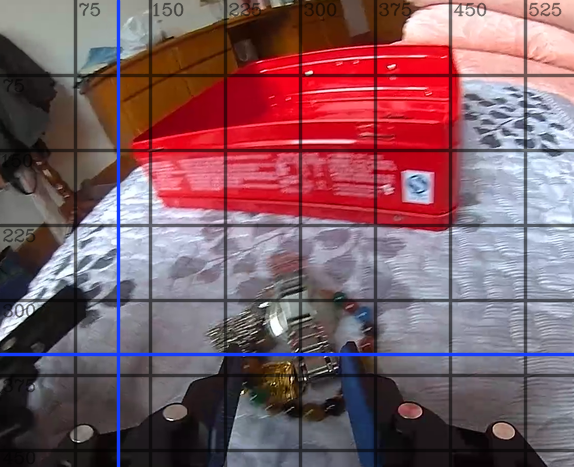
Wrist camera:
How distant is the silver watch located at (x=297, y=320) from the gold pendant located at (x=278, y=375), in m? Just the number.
0.024
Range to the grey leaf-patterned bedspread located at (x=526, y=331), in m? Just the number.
0.109
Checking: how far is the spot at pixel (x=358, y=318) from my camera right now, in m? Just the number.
0.138
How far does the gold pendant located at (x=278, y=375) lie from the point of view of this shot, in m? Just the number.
0.117
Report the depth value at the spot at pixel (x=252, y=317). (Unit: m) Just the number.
0.150
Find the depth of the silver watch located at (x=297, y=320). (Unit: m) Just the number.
0.129
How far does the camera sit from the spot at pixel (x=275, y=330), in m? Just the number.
0.133
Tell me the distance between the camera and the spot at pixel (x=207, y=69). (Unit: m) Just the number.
1.618
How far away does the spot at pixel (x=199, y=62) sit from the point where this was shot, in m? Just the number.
1.570
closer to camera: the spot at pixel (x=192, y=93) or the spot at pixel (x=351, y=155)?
spot at pixel (x=351, y=155)
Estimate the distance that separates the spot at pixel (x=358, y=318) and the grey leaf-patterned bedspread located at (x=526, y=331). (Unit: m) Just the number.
0.081
